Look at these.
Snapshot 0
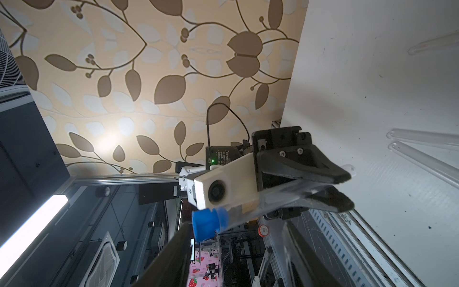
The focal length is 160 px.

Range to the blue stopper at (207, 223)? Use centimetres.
The depth is 9.5 cm.

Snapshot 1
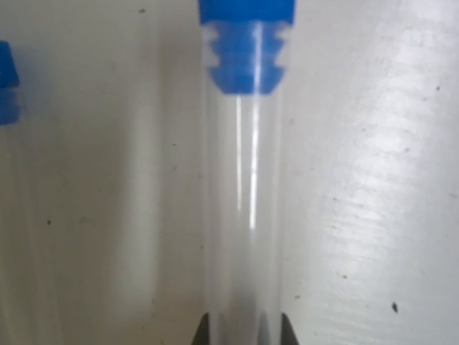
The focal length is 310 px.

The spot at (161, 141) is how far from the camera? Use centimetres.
Close to 9.5 cm.

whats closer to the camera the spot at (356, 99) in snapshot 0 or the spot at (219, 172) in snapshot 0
The spot at (219, 172) in snapshot 0, by the look of it.

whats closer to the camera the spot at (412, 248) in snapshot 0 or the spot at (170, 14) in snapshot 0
The spot at (412, 248) in snapshot 0 is closer to the camera.

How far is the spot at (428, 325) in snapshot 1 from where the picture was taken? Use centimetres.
About 10.2 cm from the camera.

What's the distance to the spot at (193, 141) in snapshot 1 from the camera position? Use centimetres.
About 9.4 cm from the camera.

